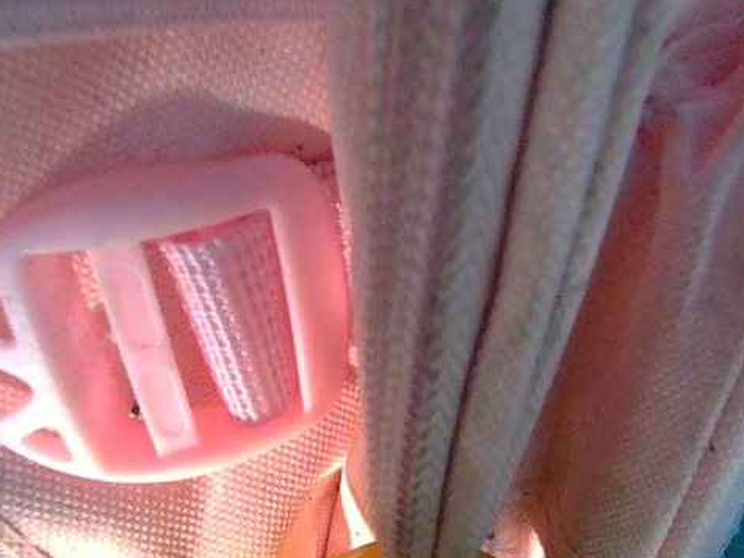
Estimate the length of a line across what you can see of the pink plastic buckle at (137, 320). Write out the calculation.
Actual span ≈ 4.1 cm
Endpoints: (120, 172), (156, 480)
Apparent span = √((156 - 120)² + (480 - 172)²) = 310 px
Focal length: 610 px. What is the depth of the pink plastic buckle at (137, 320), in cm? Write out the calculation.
Distance from the camera = focal length × actual span / apparent span = 610 × 4.1 / 310 = 8.1 cm
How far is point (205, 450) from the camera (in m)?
0.085
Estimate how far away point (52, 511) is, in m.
0.089
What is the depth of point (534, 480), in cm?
10.2
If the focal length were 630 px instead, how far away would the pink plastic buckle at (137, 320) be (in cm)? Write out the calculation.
Distance from the camera = focal length × actual span / apparent span = 630 × 4.1 / 310 = 8.3 cm
